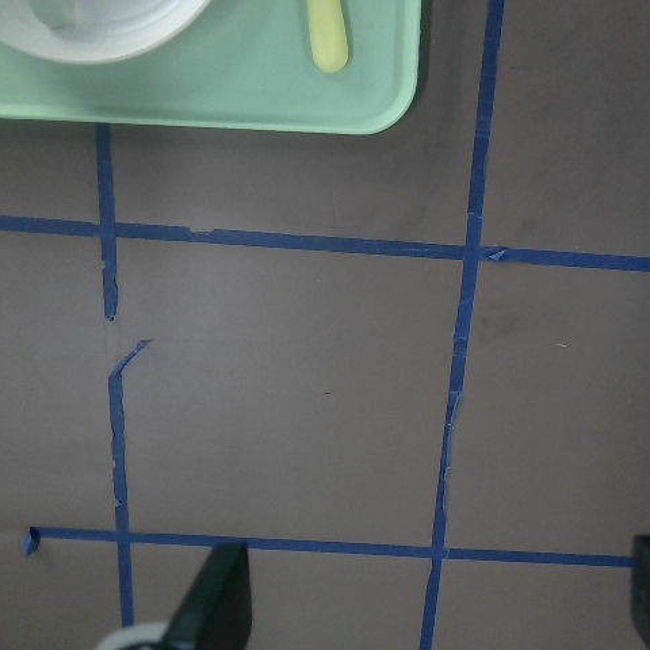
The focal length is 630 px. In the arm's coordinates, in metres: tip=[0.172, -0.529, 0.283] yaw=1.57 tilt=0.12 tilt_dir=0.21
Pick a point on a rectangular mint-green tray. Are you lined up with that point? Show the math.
Rectangular mint-green tray: pixel (239, 71)
Spot straight below the gripper: (400, 322)
Offset right in the image ≈ -0.096 m
Offset up in the image ≈ 0.164 m
Image right, in the arm's axes = (cos(yaw), sin(yaw)) = (cos(1.57), sin(1.57)) = (0.001, 1.000)
Image up, in the arm's axes = (-sin(yaw), cos(yaw)) = (-1.000, 0.001)
Move = offset right * image right + offset up * image up = -0.096 * (0.001, 1.000) + 0.164 * (-1.000, 0.001) = (-0.164, -0.096) m
New position = tip + move = (0.172, -0.529) + (-0.164, -0.096) = (0.008, -0.625) m
Distance to move = sqrt((-0.164)^2 + (-0.096)^2) = 0.190 m
Lined up (within 0.02 m)? 0.190 >= 0.02, so no
